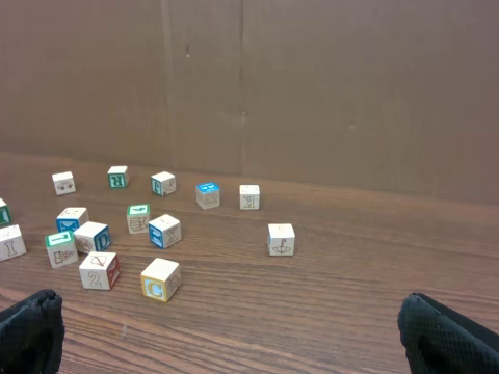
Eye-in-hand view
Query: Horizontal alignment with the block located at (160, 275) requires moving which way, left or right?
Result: For the block located at (160, 275), it's left.
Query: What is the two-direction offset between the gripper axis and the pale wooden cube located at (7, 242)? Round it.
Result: Go 28 cm left and 16 cm down.
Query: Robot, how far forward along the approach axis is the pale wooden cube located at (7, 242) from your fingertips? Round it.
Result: Roughly 26 cm ahead of the tips.
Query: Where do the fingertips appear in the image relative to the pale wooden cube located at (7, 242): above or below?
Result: In the image, the fingertips are below the pale wooden cube located at (7, 242).
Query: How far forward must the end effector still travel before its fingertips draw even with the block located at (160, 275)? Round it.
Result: Still 20 cm.
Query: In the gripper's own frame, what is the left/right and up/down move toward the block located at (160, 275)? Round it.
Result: You'd move 8 cm left and 15 cm down.
